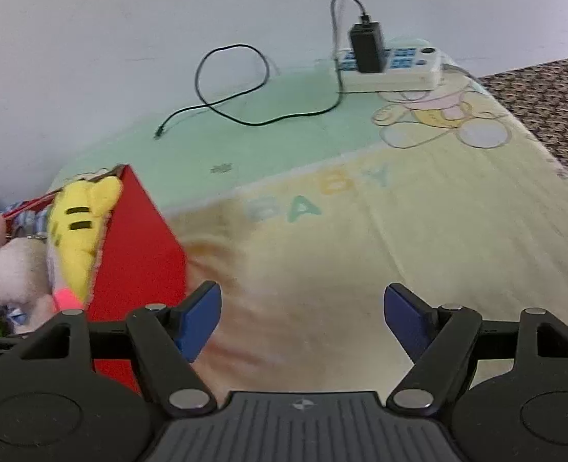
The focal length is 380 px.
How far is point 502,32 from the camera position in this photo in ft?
1.997

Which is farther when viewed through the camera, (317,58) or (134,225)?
(317,58)

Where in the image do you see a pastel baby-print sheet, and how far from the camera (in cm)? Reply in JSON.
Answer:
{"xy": [356, 221], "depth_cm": 36.5}

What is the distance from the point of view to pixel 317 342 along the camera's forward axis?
0.290 meters

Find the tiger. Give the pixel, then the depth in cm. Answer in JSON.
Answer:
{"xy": [80, 230], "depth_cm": 24.5}

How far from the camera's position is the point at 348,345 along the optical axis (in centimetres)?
28.1

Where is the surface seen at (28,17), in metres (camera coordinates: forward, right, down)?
(0.498, -0.475, -0.368)

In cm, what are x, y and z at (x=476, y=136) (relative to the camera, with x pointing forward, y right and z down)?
(39.1, 22.1, -10.5)

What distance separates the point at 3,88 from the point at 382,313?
0.788 meters

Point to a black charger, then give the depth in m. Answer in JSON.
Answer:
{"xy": [366, 47], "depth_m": 0.461}

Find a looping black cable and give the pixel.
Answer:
(233, 92)

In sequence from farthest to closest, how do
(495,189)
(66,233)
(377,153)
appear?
1. (377,153)
2. (495,189)
3. (66,233)

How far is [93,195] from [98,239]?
3.4cm

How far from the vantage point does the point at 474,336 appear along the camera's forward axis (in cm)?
7.6

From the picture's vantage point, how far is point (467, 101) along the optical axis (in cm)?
44.0

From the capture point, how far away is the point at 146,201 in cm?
33.7

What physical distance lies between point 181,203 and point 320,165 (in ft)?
0.593

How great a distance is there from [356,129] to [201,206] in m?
0.216

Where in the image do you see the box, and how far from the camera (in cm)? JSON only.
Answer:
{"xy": [136, 250], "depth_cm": 29.2}

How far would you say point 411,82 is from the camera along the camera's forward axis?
48.1cm

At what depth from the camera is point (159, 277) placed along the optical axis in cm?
32.1

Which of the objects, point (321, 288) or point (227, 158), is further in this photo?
point (227, 158)
